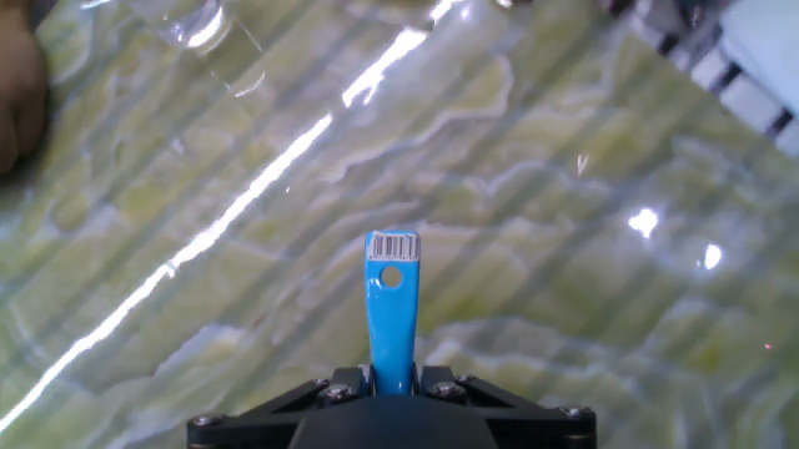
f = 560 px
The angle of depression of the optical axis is 77 deg.
